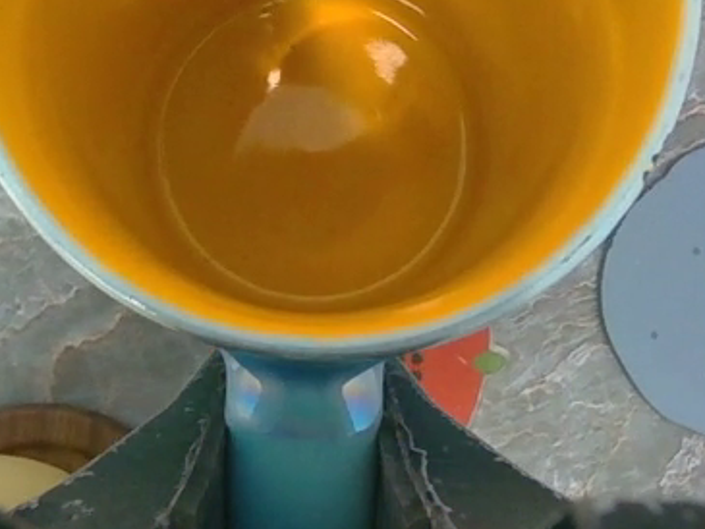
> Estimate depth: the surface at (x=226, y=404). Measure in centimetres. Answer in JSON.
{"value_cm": 10.6}
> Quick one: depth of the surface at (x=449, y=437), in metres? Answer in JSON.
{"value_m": 0.097}
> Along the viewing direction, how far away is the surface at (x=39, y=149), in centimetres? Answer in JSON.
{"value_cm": 9.3}
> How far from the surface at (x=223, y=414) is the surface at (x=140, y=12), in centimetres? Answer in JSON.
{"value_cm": 6.1}
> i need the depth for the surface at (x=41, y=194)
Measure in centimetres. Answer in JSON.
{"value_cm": 8.6}
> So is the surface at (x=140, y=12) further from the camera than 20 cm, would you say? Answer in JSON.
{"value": false}
